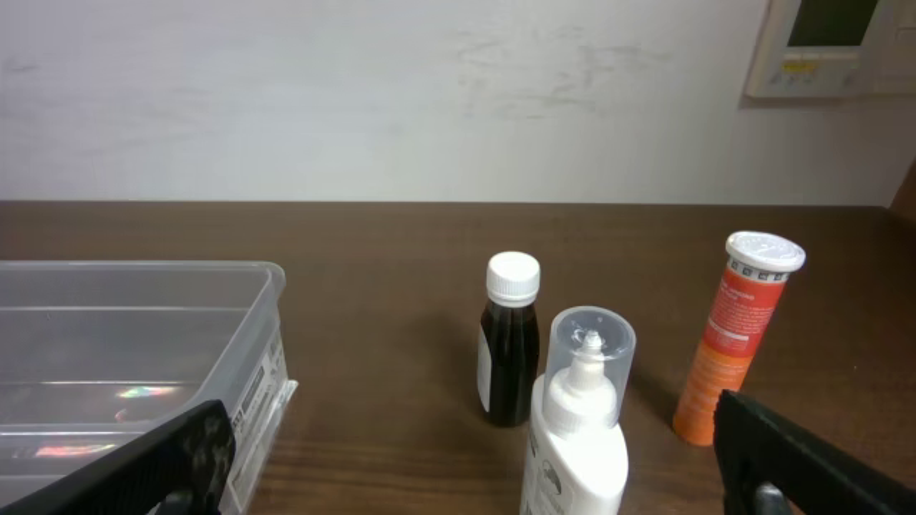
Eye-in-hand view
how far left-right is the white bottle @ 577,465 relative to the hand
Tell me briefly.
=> Should be 45 millimetres to the right.
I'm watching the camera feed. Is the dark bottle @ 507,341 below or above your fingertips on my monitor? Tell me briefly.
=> In the image, the dark bottle @ 507,341 is above the fingertips.
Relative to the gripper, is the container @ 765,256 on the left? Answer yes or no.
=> no
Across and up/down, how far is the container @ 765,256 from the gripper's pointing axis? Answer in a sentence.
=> Move the gripper 152 millimetres to the right and 23 millimetres down.
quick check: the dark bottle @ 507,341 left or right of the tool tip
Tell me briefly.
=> Right.
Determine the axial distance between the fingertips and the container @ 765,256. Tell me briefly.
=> 134 millimetres in the pointing direction.
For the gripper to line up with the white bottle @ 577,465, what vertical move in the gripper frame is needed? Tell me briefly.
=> Target offset 69 millimetres down.
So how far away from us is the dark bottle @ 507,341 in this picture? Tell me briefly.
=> Approximately 271 millimetres.
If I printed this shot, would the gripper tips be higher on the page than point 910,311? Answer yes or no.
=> No.
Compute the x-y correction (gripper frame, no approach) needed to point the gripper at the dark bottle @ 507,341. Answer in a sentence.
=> Move the gripper 30 millimetres to the right and 87 millimetres down.
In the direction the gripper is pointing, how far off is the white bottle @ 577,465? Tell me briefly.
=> Approximately 51 millimetres.
